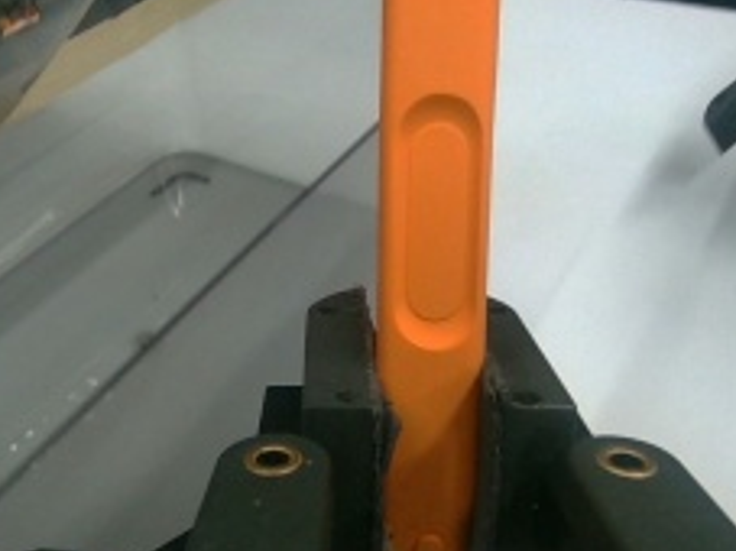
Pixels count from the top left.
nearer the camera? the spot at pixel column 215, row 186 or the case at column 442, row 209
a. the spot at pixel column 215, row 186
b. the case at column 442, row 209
b
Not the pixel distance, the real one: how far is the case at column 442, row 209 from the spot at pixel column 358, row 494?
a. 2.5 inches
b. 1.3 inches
b
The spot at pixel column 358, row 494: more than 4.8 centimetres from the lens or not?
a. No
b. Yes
b
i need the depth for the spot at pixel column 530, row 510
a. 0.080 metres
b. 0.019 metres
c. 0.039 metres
a
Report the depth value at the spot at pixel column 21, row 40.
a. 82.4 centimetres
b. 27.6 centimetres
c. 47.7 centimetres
b
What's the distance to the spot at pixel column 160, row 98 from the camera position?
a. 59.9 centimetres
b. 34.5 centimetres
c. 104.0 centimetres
b
